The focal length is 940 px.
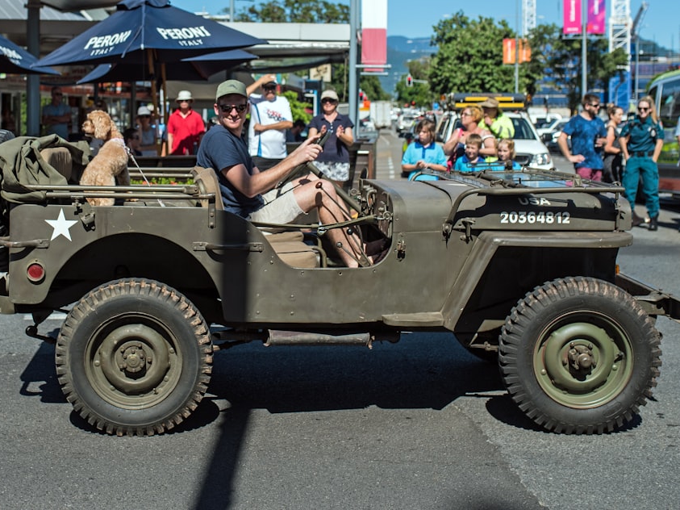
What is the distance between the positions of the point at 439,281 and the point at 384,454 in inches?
37.0

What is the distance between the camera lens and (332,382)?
589 cm

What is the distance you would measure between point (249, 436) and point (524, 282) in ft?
5.54

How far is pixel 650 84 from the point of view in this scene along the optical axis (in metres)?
20.0

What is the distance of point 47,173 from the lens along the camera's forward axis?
5.02 metres

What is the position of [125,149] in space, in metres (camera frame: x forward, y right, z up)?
(6.18, -1.41, 0.69)

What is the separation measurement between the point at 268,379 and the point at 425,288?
1503 mm

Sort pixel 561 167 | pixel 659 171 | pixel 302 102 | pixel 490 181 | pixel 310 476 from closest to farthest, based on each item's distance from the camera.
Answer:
pixel 310 476 → pixel 490 181 → pixel 659 171 → pixel 561 167 → pixel 302 102

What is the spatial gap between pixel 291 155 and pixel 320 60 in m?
16.1

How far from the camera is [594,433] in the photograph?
4959 millimetres

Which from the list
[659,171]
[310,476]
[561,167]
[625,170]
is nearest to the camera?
[310,476]

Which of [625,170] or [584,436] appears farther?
[625,170]

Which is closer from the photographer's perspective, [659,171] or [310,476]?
[310,476]

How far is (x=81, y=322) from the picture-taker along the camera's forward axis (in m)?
4.71

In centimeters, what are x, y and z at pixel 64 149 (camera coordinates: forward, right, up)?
(580, -170, 65)

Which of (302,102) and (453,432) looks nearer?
(453,432)

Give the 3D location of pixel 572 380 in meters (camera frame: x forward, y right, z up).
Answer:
(4.90, 1.21, -0.65)

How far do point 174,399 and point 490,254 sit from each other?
1762mm

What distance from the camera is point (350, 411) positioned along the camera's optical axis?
5.34 meters

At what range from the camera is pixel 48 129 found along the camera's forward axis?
16.3m

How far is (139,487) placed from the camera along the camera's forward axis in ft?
13.8

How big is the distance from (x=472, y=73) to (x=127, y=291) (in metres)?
56.5

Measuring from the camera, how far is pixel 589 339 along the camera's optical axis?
193 inches
